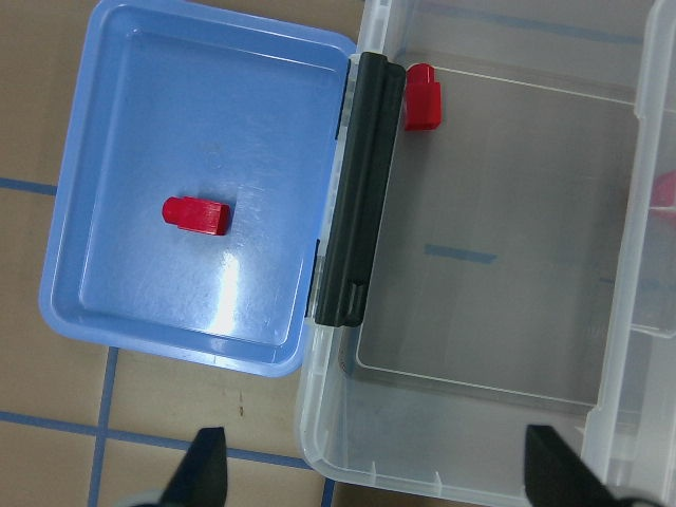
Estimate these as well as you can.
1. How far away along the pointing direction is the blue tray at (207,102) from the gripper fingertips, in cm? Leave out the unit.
34.8
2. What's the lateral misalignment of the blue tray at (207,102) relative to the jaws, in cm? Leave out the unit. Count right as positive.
-14.6
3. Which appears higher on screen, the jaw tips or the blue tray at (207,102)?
the blue tray at (207,102)
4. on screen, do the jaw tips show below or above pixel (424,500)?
above
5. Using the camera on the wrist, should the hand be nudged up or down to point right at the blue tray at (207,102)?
up
